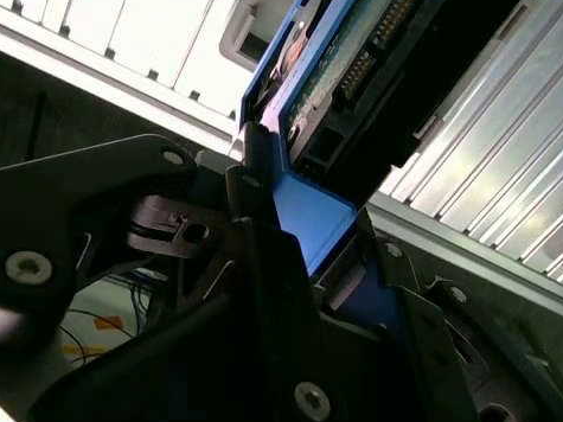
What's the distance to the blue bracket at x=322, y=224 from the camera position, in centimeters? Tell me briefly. The camera sees the blue bracket at x=322, y=224 at a depth of 14 cm.
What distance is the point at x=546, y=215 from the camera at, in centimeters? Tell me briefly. In camera coordinates, the point at x=546, y=215 has a depth of 50 cm.
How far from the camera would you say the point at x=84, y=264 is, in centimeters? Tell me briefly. From the viewpoint of this photo, the point at x=84, y=264 is 9 cm away.
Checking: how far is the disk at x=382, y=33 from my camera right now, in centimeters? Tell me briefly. Along the camera's viewing axis, the disk at x=382, y=33 is 12 cm out.
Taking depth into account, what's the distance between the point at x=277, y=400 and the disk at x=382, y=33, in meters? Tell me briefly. Measured in 3D, the distance from the point at x=277, y=400 to the disk at x=382, y=33 is 0.09 m.
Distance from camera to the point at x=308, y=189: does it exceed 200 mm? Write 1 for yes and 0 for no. 0
